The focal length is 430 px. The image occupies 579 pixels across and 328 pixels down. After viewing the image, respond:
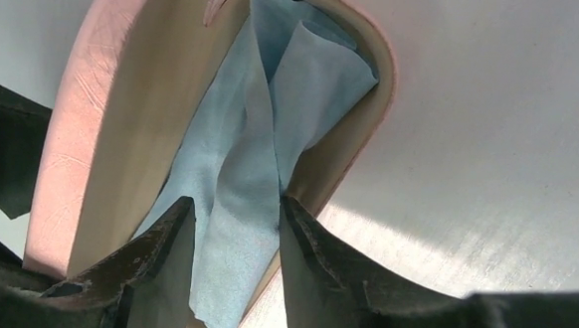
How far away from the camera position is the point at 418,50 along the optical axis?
0.129m

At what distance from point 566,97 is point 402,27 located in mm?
46

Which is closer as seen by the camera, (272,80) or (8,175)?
(272,80)

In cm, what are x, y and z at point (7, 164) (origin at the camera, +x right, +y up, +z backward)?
(-11.3, 0.0, -15.9)

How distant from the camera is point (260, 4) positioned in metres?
0.127

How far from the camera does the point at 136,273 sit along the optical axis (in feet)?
0.262

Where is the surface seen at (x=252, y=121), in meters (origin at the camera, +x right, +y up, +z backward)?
(-0.013, 0.014, -0.139)

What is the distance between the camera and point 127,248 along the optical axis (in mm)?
93

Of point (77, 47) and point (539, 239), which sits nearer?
point (77, 47)

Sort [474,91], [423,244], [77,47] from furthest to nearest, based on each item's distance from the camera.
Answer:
[423,244], [474,91], [77,47]

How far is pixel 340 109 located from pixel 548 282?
81 millimetres

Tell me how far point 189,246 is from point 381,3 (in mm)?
91

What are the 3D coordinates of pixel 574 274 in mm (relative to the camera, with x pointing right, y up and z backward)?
(82, -32, -134)

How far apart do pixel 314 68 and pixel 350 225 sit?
6.0cm

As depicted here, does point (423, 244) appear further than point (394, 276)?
Yes

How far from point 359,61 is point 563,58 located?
5.1cm

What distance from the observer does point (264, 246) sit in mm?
153

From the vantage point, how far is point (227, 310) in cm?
16.9

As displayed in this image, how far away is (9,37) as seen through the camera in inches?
7.81

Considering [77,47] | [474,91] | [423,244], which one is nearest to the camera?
[77,47]

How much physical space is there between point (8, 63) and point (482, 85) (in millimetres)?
218

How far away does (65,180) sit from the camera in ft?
0.289

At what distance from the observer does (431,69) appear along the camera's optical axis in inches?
5.08
